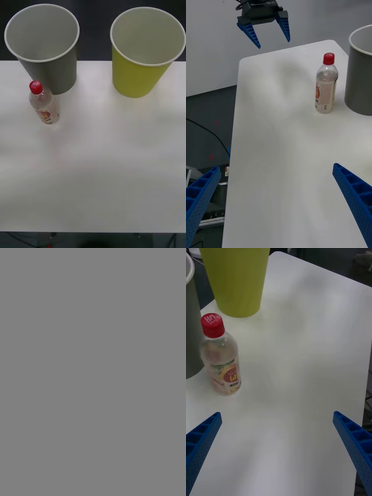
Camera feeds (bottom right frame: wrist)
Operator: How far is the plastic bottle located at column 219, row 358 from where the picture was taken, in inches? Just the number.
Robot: 10.0
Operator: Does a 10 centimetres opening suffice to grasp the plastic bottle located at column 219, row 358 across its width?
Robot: yes
